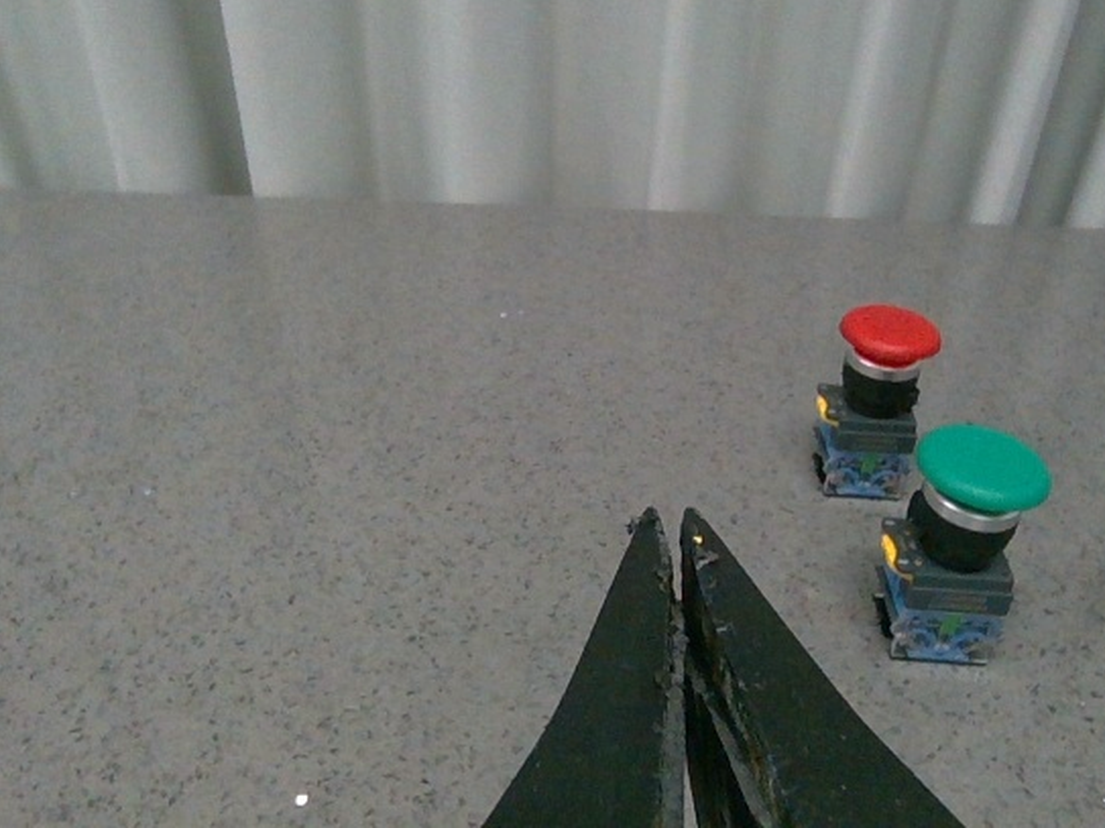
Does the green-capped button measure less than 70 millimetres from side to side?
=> Yes
